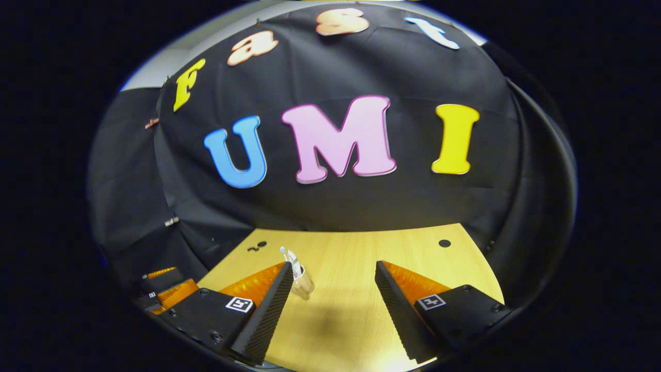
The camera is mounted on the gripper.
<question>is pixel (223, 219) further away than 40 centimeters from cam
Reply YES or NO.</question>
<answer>YES</answer>
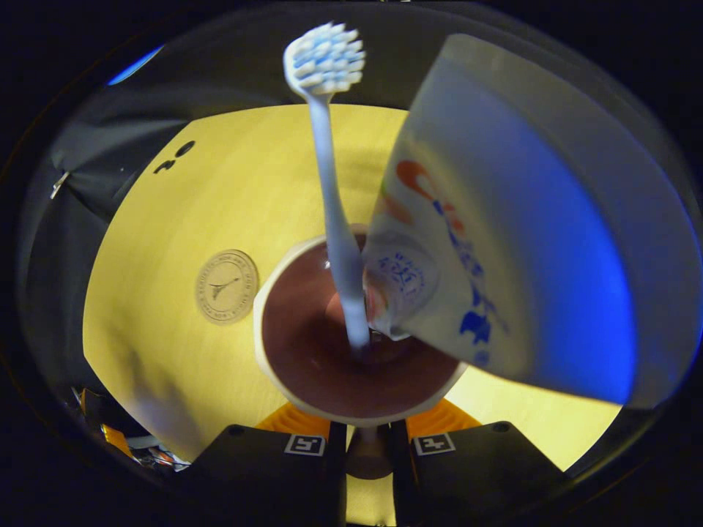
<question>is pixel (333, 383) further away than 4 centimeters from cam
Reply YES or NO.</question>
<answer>YES</answer>
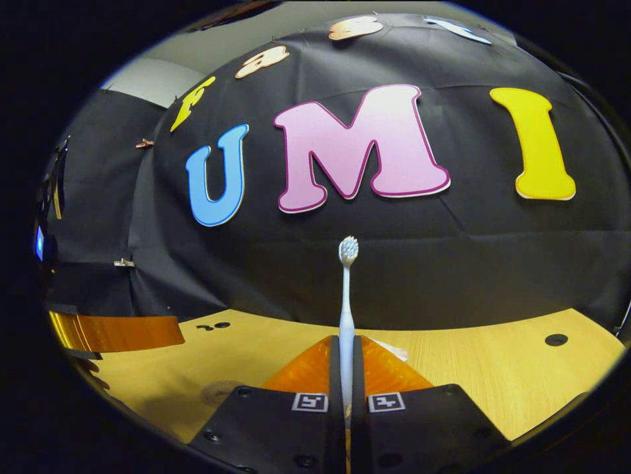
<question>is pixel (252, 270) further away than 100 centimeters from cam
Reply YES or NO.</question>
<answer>NO</answer>
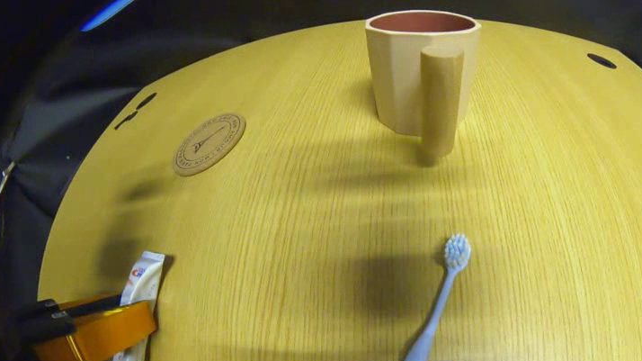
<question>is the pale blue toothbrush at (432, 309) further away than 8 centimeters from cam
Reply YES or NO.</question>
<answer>YES</answer>
